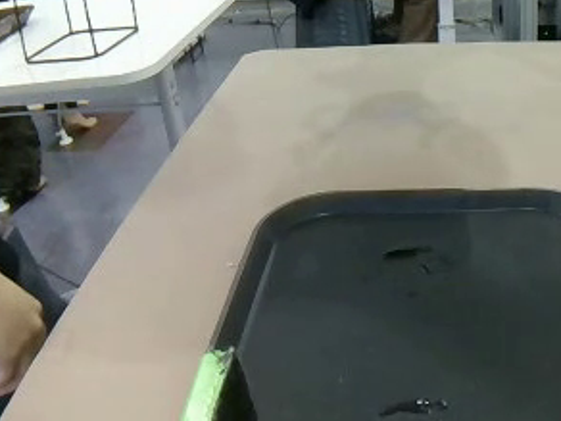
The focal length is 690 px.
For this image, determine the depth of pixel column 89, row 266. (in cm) 210.9 cm
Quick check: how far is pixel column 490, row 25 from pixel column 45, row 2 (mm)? 2379 mm
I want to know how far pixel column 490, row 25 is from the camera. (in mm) 3130 mm
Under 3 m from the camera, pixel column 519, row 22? Yes
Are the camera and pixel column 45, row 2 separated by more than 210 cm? No
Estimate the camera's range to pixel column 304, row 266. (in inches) 19.7 in
